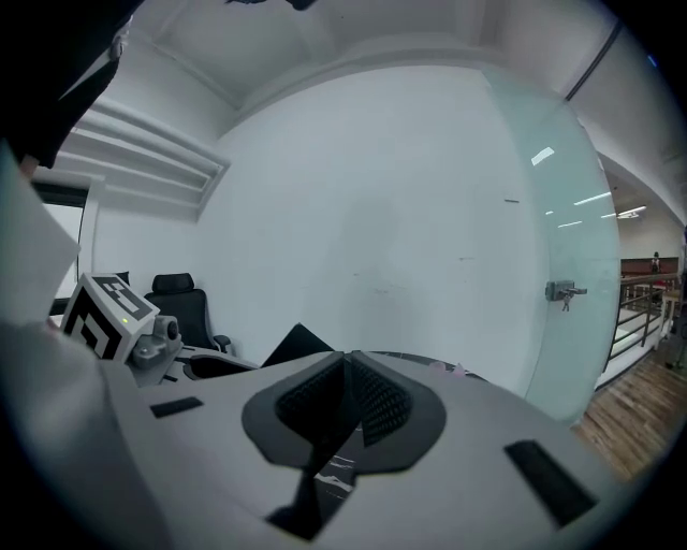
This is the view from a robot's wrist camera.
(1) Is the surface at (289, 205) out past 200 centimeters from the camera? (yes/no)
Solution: no
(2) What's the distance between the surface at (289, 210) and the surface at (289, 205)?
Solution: about 2.6 centimeters
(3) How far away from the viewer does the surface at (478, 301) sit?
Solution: about 60.2 centimeters
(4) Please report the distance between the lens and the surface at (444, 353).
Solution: about 64.0 centimeters
